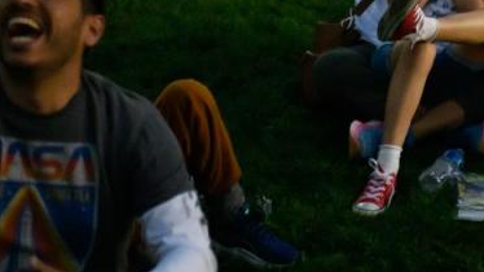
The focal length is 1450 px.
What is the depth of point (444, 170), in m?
5.500
